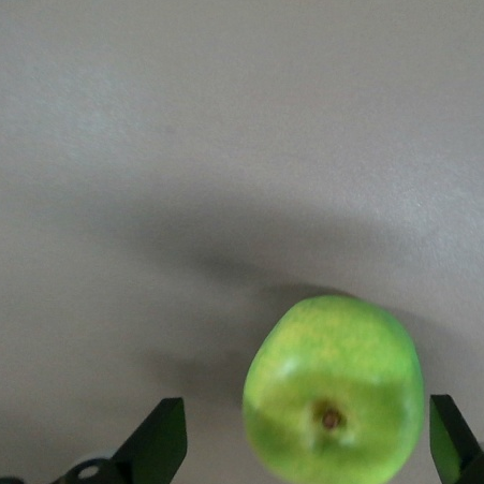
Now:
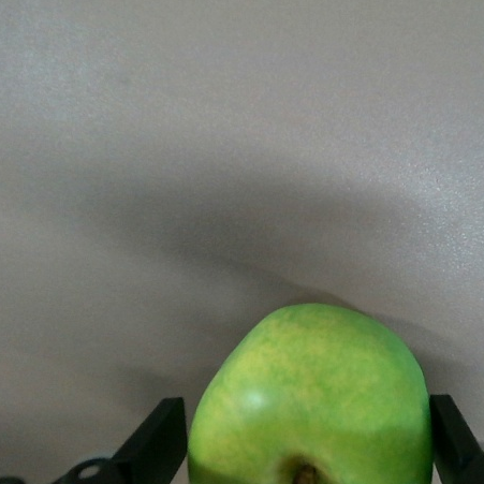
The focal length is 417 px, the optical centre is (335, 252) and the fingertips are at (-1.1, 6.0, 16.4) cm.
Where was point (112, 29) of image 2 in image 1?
[160, 92]
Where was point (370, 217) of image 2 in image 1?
[367, 228]
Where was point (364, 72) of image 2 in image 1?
[357, 117]
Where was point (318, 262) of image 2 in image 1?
[325, 265]
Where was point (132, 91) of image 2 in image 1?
[177, 139]
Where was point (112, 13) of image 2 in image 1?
[160, 80]
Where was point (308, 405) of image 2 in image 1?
[330, 360]
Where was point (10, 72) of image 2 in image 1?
[82, 128]
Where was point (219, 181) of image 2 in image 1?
[246, 206]
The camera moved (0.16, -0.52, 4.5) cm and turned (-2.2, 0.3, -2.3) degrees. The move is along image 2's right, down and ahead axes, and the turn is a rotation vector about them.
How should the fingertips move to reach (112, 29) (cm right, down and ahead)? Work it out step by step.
Match in image 1: (160, 92)
Lens distortion: small
Without the rotation = (160, 92) rotated by (2.2, -0.3, 2.3) degrees = (162, 66)
Parallax in x = 162 - 112 = 50 px
Pixels from centre = 162 - 335 = -173 px
Depth = (focal length * move right - pixels from centre * move ahead) / parallax = (417 * 0.16 - (-173) * 4.5) / 50 = (66.72 - (-778.5)) / 50 = 845.22 / 50 = 16.9 cm
Right of the camera ≈ -9.2 cm
Down from the camera ≈ -9.2 cm
Offset = (right, down, depth) - fingertips = (-9.2, -9.2, 16.9) - (-1.1, 6.0, 16.4) = (-8.1, -15.2, 0.5) cm
Between the fingers? no
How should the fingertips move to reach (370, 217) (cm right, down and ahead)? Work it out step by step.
Match in image 1: (367, 228)
Lens distortion: small
Without the rotation = (367, 228) rotated by (2.2, -0.3, 2.3) degrees = (366, 213)
Parallax in x = 366 - 370 = -4 px, too small to triangulate
Depth by eye ≈ 16.5 cm
Right of the camera = (x - centre x) * depth / focal length = (370 - 335) * 16.5 / 417 = 1.4 cm
Down from the camera = (y - centre y) * depth / focal length = (217 - 252) * 16.5 / 417 = -1.4 cm
Offset = (right, down, depth) - fingertips = (1.4, -1.4, 16.5) - (-1.1, 6.0, 16.4) = (2.5, -7.4, 0.1) cm
Between the fingers? no
